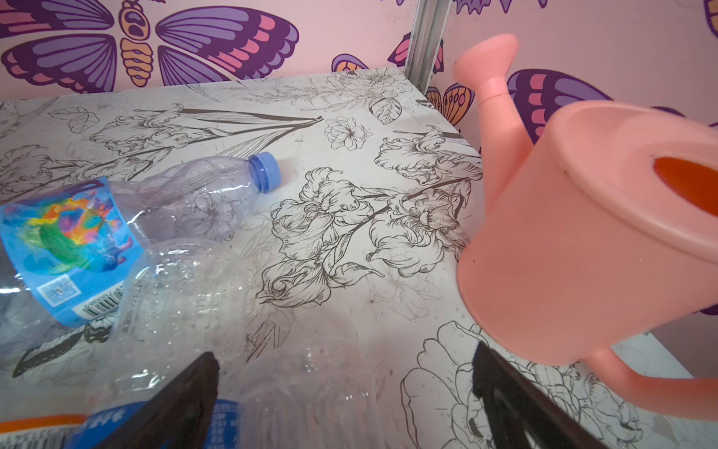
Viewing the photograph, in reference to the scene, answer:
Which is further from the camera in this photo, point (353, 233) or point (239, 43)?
point (239, 43)

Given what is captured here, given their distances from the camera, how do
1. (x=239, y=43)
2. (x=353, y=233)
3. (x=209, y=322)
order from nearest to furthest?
(x=209, y=322) < (x=353, y=233) < (x=239, y=43)

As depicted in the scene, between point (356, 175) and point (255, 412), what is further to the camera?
point (356, 175)

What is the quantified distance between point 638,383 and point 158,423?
0.718 ft

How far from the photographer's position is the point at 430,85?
0.457 metres

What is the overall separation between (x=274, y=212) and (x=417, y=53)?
14.19 inches

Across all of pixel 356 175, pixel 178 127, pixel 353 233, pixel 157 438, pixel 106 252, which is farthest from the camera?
pixel 178 127

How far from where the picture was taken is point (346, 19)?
0.373m

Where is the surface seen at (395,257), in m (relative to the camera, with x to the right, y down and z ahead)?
(0.029, 0.024, 0.218)

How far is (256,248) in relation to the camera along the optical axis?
0.210 metres

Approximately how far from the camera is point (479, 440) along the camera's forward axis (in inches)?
5.99

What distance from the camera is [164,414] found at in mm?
68

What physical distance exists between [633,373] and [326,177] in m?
0.248

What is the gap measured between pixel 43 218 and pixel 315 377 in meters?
0.170

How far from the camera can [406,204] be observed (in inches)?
10.01

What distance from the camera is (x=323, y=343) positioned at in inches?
6.82

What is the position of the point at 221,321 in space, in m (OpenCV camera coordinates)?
(-0.093, 0.060, 0.174)

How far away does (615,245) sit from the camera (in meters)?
0.106

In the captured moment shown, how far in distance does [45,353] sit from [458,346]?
0.847ft

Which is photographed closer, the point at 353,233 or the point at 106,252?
the point at 106,252

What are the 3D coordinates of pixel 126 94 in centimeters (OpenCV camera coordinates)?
(-30.6, -15.9, 32.7)

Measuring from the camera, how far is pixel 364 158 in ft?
0.950

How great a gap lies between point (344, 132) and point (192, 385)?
282 millimetres
